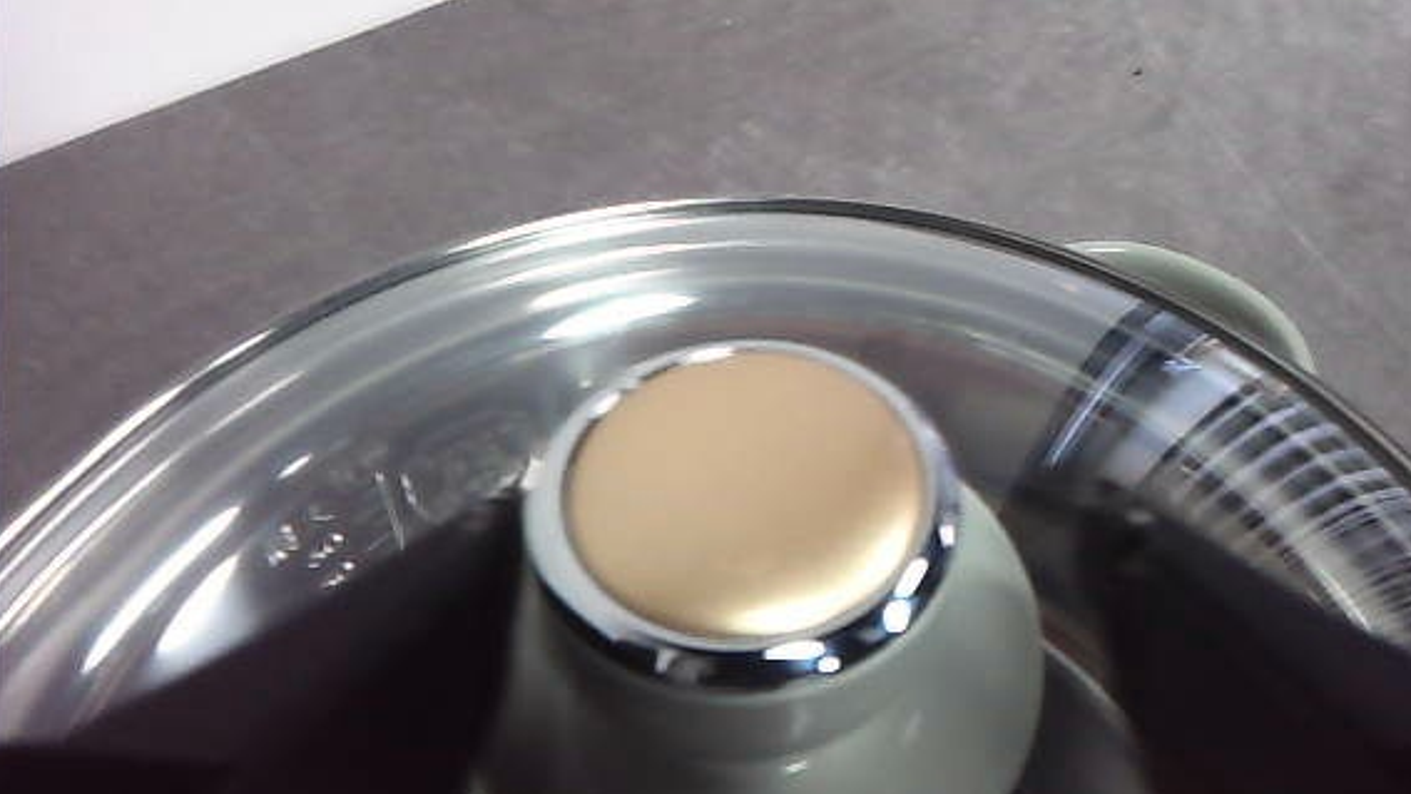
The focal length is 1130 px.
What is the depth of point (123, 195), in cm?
47.5
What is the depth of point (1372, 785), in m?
0.08
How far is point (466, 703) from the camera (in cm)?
11.3
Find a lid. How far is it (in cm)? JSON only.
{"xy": [424, 389], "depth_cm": 21.8}
